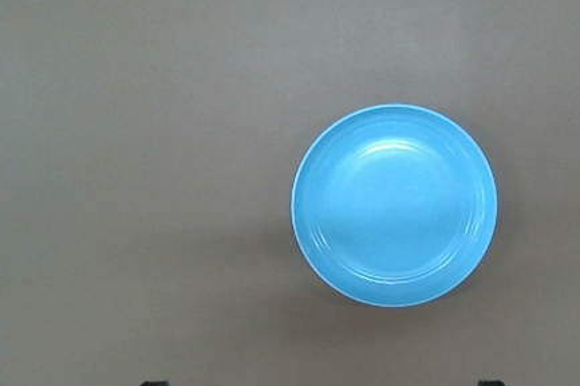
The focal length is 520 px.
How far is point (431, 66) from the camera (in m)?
0.504
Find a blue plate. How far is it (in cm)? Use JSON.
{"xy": [394, 196], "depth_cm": 51.5}
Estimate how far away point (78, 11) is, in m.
0.494
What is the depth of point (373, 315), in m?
0.537
